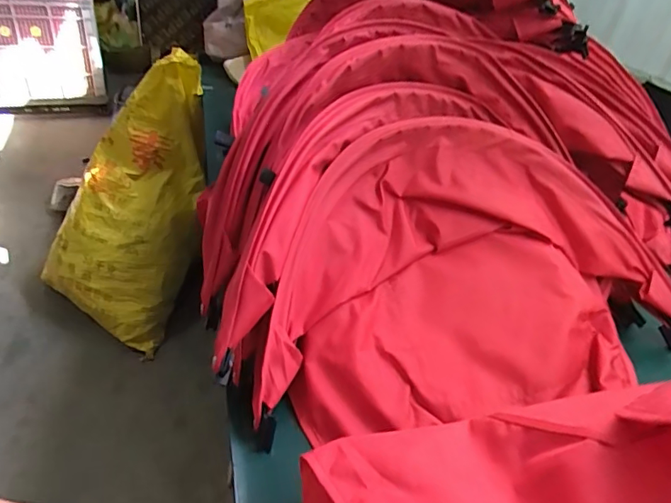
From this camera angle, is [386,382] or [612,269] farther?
[612,269]

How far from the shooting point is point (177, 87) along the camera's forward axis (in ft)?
4.157

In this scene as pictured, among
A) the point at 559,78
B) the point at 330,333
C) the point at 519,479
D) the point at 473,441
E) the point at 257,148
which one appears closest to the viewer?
the point at 519,479

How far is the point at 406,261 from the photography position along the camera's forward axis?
619 mm

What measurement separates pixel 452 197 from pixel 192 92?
0.880 m

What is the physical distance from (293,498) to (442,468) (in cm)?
16.0

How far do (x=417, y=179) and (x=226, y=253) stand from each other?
262mm

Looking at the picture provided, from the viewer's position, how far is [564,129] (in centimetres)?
76.1

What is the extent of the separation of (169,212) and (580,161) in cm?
118.4

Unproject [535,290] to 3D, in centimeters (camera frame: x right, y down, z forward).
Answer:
(23.2, 4.5, 57.6)

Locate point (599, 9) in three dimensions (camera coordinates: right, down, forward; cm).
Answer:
(74.0, -67.9, 139.7)

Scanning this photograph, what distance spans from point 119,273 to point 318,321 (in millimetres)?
1099

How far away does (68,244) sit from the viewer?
4.886 feet

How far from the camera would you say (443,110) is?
0.686m

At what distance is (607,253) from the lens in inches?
26.30

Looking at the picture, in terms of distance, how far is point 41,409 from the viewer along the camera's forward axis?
4.369 ft

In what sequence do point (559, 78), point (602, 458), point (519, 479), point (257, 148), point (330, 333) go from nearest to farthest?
point (602, 458) < point (519, 479) < point (330, 333) < point (257, 148) < point (559, 78)

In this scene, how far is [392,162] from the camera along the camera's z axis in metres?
0.647

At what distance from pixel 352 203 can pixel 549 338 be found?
0.276 m

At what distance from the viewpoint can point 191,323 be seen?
1.595 m

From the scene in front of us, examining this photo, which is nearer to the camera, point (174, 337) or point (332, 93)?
point (332, 93)

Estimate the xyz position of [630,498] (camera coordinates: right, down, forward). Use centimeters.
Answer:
(17.4, 14.6, 29.4)

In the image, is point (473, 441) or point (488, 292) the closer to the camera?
point (473, 441)
